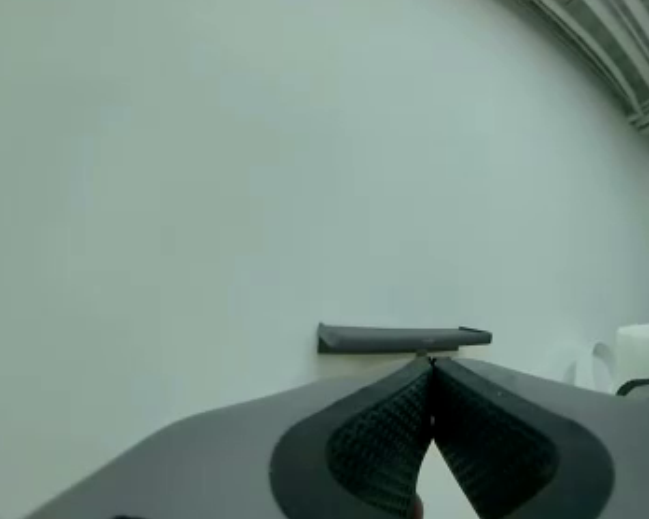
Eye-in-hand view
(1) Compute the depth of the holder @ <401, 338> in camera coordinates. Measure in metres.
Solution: 0.407 metres
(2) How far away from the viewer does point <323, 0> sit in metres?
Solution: 0.589 metres
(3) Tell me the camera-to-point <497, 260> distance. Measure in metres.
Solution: 0.594 metres
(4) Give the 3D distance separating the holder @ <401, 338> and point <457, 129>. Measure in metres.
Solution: 0.560 metres
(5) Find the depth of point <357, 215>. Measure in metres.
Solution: 0.528 metres
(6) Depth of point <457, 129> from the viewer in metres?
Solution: 0.629 metres
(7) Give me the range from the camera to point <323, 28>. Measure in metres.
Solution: 0.576 metres
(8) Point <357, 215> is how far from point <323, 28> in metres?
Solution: 0.482 metres
